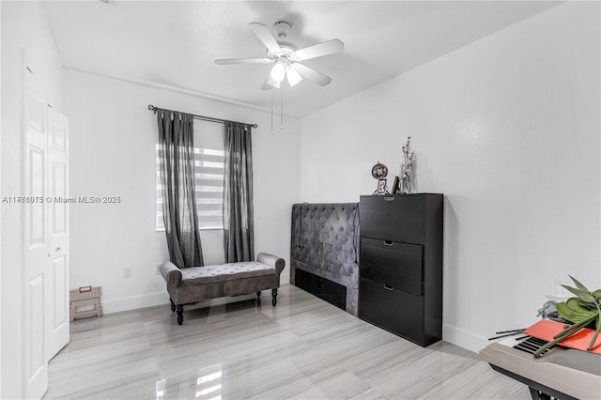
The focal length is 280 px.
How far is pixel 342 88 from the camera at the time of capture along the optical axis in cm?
360

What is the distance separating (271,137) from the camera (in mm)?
4570

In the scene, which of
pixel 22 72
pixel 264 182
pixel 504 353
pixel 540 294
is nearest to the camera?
pixel 504 353

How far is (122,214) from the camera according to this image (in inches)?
135

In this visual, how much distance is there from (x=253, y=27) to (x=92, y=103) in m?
2.44

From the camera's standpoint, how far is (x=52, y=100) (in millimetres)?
2504

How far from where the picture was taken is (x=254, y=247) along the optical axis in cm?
428

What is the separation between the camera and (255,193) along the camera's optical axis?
14.4 feet

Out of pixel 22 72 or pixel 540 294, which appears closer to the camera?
pixel 22 72

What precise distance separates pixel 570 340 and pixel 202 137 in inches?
157

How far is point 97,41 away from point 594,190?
4.11 metres

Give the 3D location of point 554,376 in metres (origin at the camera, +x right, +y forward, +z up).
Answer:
(0.60, 0.67, -0.42)

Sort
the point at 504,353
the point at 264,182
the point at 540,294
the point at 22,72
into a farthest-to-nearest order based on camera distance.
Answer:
the point at 264,182 → the point at 540,294 → the point at 22,72 → the point at 504,353

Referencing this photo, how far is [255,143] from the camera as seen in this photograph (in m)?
4.40

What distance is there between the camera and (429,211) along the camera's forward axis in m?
2.60

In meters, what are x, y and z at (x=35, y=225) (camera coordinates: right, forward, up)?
(-1.69, 1.81, -0.16)

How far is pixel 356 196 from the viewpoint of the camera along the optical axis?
12.2 feet

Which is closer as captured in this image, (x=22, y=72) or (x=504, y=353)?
(x=504, y=353)

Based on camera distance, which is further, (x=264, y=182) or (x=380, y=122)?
(x=264, y=182)

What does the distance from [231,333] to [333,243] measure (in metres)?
1.63

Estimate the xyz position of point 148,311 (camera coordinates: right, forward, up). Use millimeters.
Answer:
(-1817, 3402, -1333)

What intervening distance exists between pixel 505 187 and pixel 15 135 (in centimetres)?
331

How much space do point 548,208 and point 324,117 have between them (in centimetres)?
297
